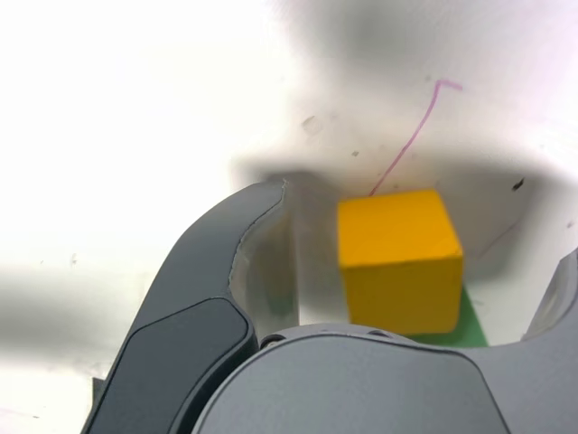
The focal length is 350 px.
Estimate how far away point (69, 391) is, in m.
0.289
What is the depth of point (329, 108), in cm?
12.8
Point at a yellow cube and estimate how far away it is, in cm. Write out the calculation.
Location: (400, 249)
Endpoints: (340, 266), (461, 259)
Apparent span = sqrt((461 - 340)**2 + (266 - 259)**2) = 121 px
Real span ~ 3.9 cm
Depth = focal length * real span / apparent span = 350 * 3.9 / 121 = 11.3 cm
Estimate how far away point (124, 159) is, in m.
0.150
